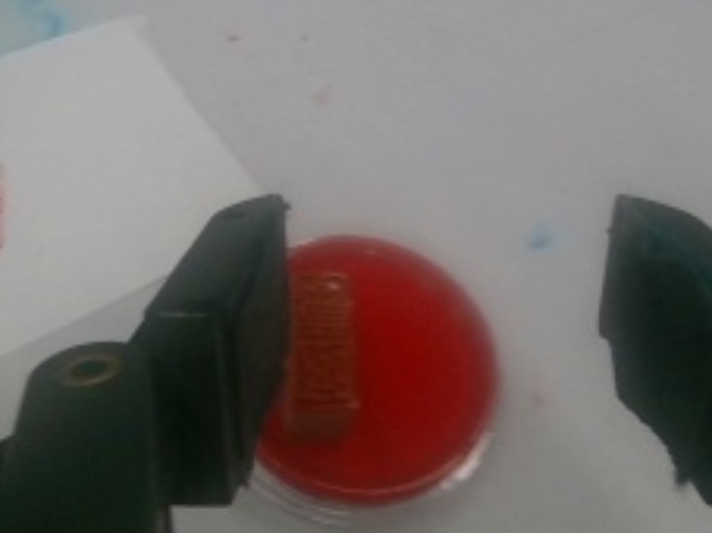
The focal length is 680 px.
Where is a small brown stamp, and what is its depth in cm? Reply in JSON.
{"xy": [321, 358], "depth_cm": 15.7}
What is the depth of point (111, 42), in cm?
24.6
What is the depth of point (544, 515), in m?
0.184
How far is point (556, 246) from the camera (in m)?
0.240
